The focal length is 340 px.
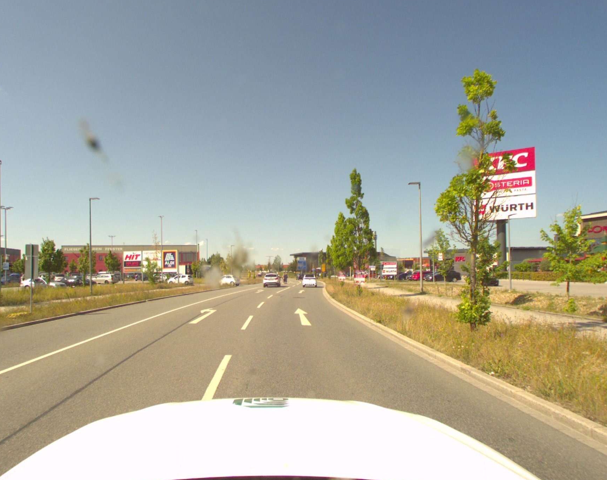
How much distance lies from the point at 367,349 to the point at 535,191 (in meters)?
60.1

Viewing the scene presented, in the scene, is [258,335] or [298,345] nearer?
[298,345]

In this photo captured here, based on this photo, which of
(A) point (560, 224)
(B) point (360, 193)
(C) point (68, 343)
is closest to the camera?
(C) point (68, 343)

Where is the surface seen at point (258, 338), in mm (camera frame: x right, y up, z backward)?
(-1078, -2246, -7617)

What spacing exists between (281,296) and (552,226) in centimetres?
1403

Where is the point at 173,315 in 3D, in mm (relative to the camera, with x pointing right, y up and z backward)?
(-4762, -2725, -11663)

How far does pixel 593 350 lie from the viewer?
6452mm

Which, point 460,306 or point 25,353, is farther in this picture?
point 460,306

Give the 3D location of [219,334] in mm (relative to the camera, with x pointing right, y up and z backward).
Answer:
(-2087, -2300, -7975)

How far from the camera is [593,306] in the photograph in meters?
20.1

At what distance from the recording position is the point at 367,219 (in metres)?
20.2

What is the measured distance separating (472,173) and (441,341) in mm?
3452

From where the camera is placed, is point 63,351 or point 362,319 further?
point 362,319

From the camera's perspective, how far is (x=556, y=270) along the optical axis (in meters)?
17.8

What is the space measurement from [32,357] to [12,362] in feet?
1.31

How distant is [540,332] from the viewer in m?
7.46

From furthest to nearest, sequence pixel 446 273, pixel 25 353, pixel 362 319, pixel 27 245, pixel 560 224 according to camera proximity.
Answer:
1. pixel 446 273
2. pixel 560 224
3. pixel 27 245
4. pixel 362 319
5. pixel 25 353

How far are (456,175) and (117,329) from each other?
9259mm

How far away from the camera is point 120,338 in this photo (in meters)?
7.45

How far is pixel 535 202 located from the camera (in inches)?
2227

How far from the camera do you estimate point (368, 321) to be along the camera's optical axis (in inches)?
415

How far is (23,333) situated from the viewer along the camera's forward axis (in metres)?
8.43

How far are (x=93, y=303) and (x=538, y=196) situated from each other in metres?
61.4
